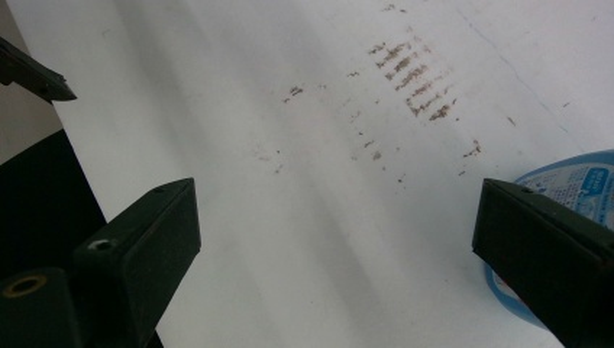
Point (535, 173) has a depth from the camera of 0.180 m.
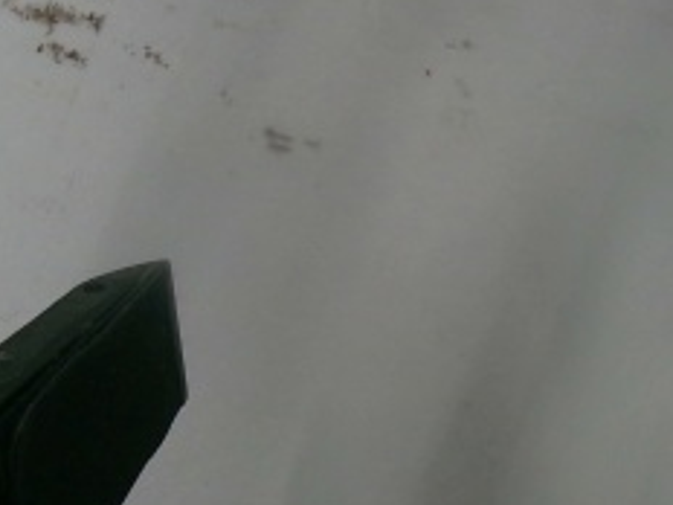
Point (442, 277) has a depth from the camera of 0.176 m.
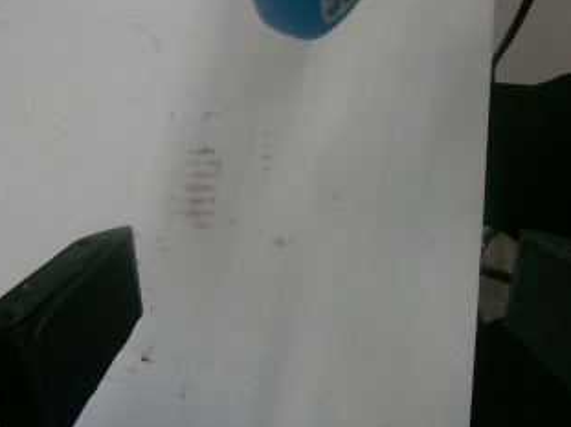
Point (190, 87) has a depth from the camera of 0.364 m.
